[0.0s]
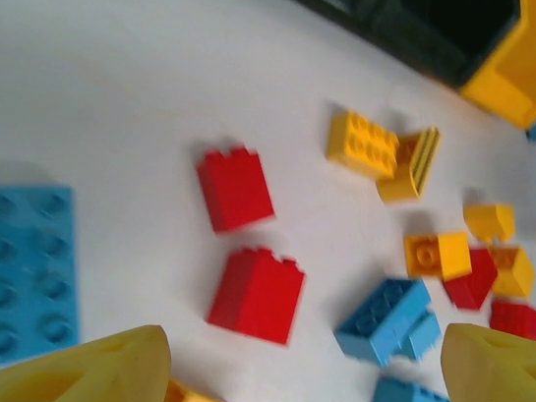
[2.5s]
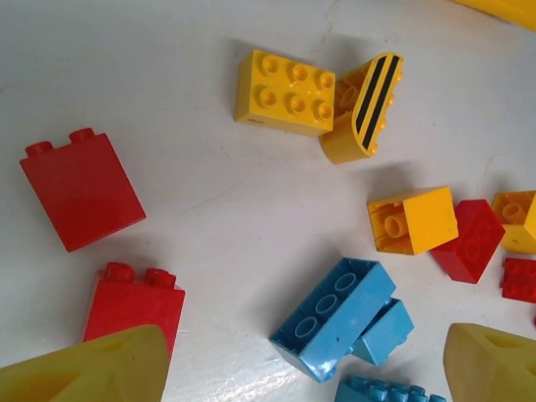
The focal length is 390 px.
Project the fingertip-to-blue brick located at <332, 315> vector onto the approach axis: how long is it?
About 3 inches.
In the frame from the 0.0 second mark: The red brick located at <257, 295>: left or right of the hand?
Easy: left.
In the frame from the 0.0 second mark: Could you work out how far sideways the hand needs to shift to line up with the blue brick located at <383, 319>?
Estimate: 2 inches to the right.
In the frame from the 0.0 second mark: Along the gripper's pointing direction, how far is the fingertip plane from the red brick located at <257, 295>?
3 inches or so.
